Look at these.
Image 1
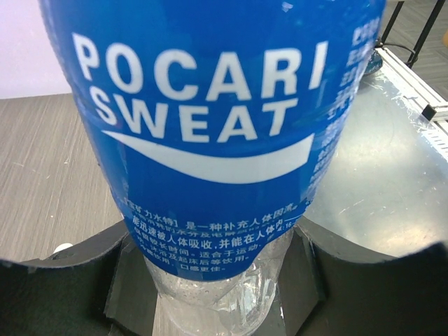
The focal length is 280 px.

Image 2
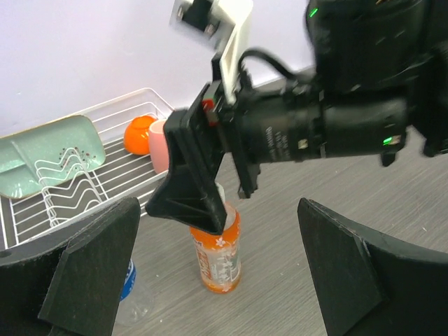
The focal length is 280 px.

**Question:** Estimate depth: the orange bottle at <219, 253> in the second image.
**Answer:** 13.5 in

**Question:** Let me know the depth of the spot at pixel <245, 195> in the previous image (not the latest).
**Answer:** 2.5 in

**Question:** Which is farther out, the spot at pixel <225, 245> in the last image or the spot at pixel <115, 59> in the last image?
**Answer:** the spot at pixel <115, 59> in the last image

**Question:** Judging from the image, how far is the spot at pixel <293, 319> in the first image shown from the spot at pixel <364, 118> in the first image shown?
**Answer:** 25.3 in

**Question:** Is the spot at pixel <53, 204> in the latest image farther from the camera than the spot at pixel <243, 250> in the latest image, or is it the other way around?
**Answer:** the spot at pixel <53, 204> in the latest image

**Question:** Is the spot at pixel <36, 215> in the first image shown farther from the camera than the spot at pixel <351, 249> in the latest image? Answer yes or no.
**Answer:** yes

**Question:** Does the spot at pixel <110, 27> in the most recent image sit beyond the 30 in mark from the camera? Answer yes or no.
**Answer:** no

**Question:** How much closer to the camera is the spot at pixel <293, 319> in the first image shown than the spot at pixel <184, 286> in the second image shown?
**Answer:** 13.8 in

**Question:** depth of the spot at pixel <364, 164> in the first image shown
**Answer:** 21.5 in

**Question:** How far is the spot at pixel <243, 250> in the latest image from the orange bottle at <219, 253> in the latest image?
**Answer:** 6.2 in

